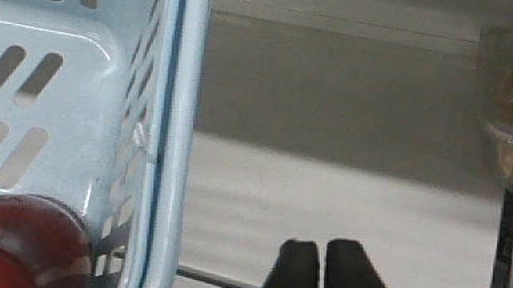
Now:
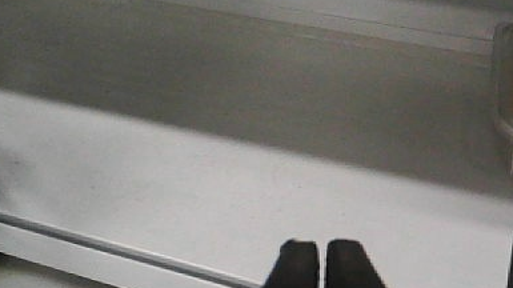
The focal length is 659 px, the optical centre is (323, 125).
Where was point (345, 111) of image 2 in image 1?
[333, 111]
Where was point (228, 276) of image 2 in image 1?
[218, 276]
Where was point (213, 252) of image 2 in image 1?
[199, 250]
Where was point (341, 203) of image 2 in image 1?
[328, 202]
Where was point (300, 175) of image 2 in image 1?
[287, 174]
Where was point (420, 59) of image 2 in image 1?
[407, 60]
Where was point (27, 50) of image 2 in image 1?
hidden
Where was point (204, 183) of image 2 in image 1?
[191, 181]
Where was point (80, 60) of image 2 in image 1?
hidden
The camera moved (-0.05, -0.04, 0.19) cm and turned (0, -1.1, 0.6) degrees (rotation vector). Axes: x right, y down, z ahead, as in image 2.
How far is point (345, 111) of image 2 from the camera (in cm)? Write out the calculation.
Same point in image 1: (333, 111)
Lens distortion: small
Without the rotation = (333, 111) rotated by (0, 1.1, -0.6) degrees = (346, 111)
Disparity in x = 346 - 345 = 1 px, too small to triangulate
Estimated depth ≈ 62.2 cm
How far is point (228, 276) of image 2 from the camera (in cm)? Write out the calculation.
Same point in image 1: (218, 276)
Lens distortion: small
Without the rotation = (218, 276) rotated by (0, 1.1, -0.6) degrees = (233, 277)
Disparity in x = 233 - 228 = 5 px, too small to triangulate
Estimated depth ≈ 48.2 cm
